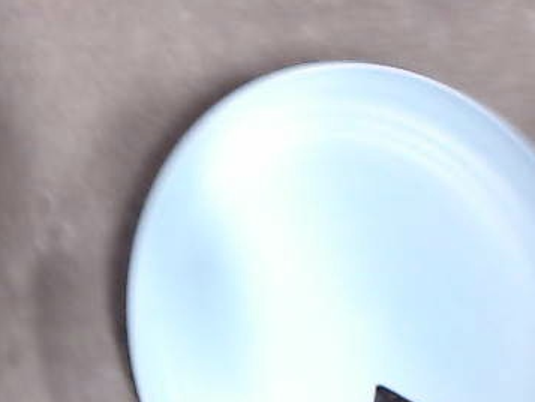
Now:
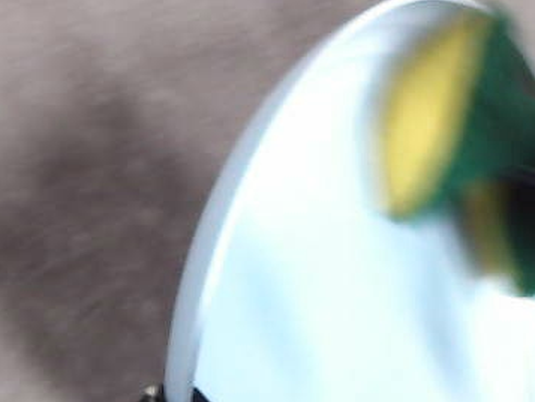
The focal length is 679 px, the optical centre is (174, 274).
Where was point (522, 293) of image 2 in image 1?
out of view
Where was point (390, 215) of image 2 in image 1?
out of view
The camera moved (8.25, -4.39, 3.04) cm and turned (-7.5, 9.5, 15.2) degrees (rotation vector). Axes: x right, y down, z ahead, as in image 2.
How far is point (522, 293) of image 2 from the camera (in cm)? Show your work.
In image 1: out of view, so can't triangulate
Estimated depth ≈ 19.6 cm
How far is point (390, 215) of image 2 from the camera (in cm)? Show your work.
In image 1: out of view, so can't triangulate
Estimated depth ≈ 17.9 cm
